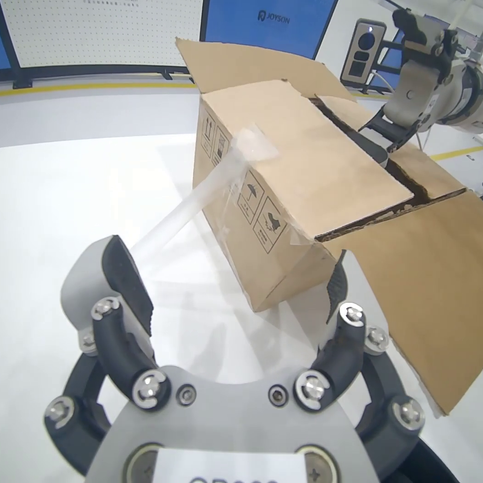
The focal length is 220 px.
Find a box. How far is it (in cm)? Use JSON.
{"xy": [440, 262], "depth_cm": 16.9}
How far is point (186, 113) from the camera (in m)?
1.790
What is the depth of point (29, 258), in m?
0.265
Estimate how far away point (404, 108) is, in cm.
21.0
